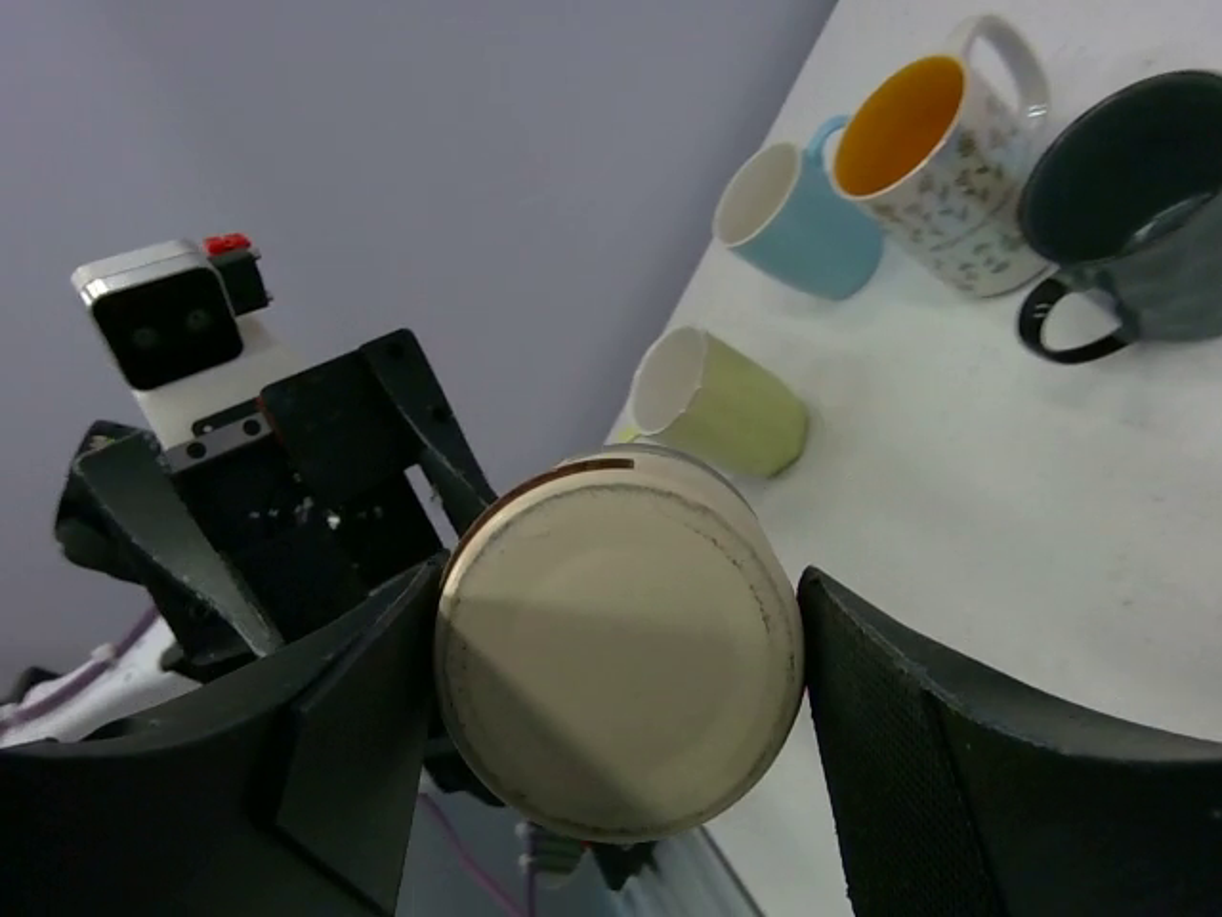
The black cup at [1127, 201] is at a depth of 0.37 metres.
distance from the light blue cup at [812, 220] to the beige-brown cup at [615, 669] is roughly 0.44 metres
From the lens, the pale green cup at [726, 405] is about 0.49 metres away.
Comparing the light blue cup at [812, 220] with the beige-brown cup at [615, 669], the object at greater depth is the light blue cup.
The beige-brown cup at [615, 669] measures 0.06 metres across.
